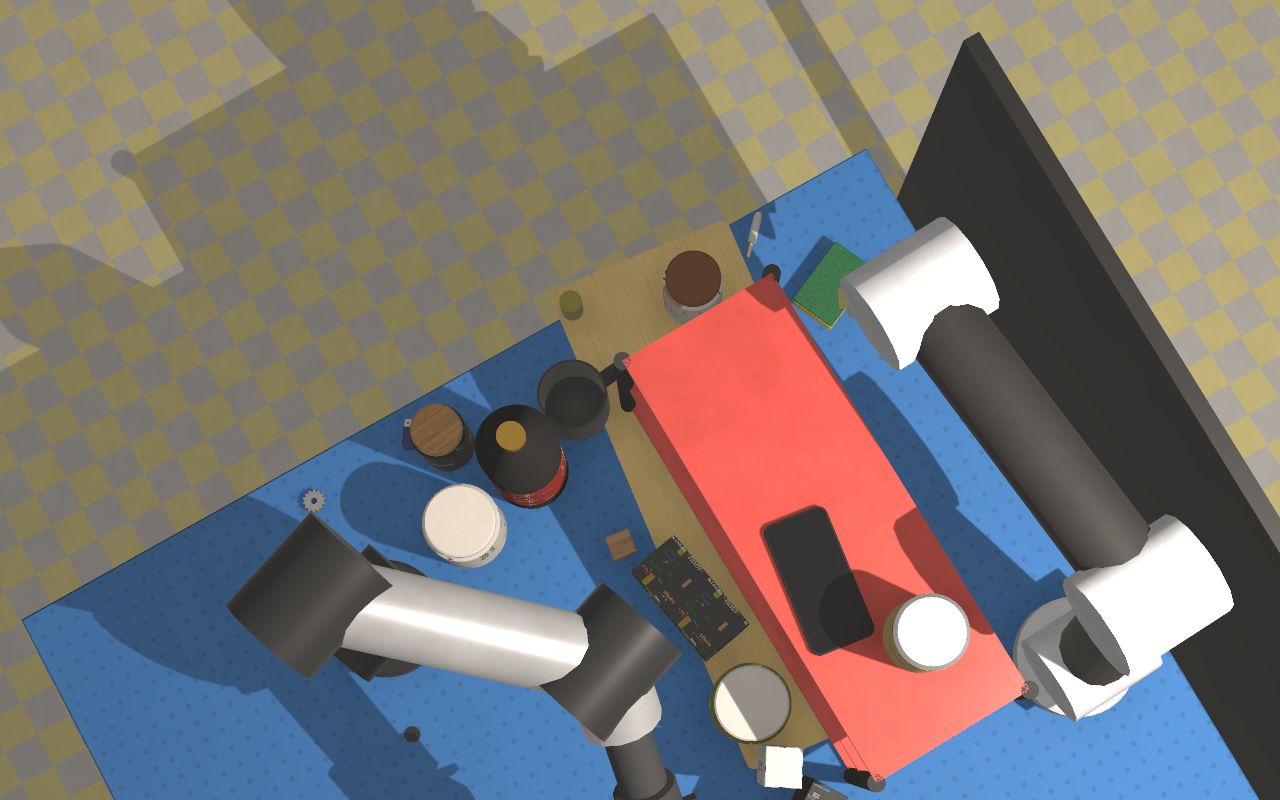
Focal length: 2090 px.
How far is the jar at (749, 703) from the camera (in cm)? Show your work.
Real span ≈ 8.9 cm
Endpoints: (709, 703), (791, 703)
Apparent span = 791 - 709 = 82 px
Depth = focal length * real span / apparent span = 2090 * 8.9 / 82 = 226.8 cm
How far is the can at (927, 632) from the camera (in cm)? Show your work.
Real span ≈ 8.7 cm
Endpoints: (887, 653), (965, 614)
Apparent span = sqrt((965 - 887)^2 + (653 - 614)^2) = 87 px
Depth = focal length * real span / apparent span = 2090 * 8.7 / 87 = 209.0 cm
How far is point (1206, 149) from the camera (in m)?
3.115
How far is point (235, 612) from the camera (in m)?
1.831
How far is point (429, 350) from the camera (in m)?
3.088
